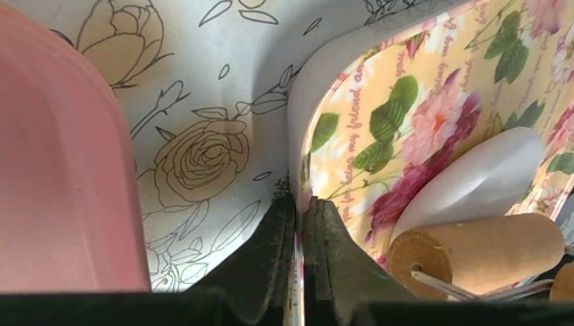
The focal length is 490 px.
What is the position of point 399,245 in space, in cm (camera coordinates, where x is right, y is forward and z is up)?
(4.6, 19.8, -3.3)

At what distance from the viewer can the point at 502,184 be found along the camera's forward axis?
20.8 cm

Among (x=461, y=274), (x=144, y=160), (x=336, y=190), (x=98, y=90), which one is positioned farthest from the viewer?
(x=461, y=274)

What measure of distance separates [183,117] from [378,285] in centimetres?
5.8

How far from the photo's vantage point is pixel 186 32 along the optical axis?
99mm

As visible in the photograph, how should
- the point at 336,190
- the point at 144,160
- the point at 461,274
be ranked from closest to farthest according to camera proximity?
1. the point at 144,160
2. the point at 336,190
3. the point at 461,274

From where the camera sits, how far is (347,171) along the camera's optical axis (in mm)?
158

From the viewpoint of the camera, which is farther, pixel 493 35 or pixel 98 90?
pixel 493 35

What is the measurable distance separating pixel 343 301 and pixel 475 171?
0.140m

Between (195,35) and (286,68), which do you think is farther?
(286,68)

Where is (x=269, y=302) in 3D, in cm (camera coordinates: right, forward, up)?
(-0.2, 7.2, -2.0)

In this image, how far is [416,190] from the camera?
194 mm

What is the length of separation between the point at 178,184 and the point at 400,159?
8.4 cm

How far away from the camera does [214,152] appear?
12.4 cm

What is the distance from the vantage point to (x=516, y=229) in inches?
8.23

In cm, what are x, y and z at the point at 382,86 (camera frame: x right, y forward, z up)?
(2.8, 14.2, 2.3)

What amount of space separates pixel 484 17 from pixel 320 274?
0.364ft

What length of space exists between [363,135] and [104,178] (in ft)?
0.259

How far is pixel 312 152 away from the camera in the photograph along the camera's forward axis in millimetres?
141

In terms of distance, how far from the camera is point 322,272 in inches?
3.40

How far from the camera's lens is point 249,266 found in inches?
3.53

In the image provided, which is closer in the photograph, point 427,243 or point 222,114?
point 222,114

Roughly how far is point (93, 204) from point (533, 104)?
19.3 centimetres
